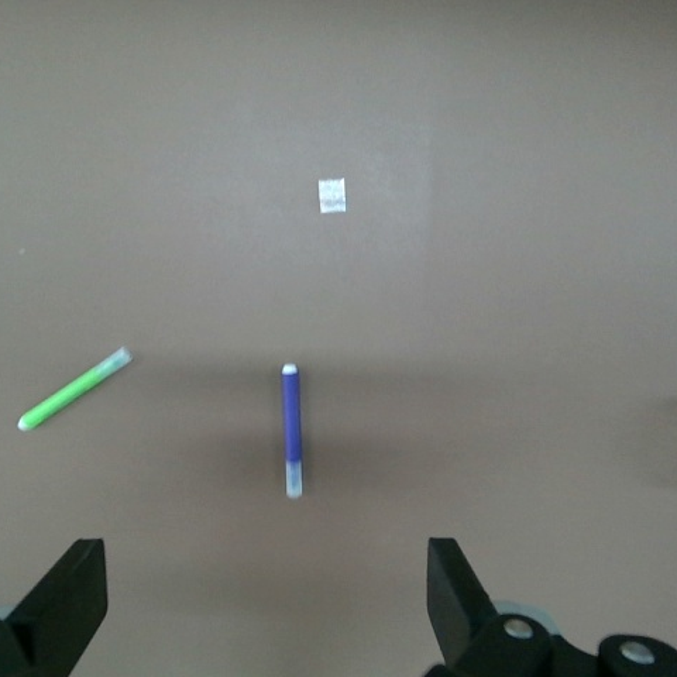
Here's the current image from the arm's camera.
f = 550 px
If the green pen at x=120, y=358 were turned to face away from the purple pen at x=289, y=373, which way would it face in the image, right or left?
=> left
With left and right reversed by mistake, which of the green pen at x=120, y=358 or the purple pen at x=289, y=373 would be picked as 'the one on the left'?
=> the purple pen
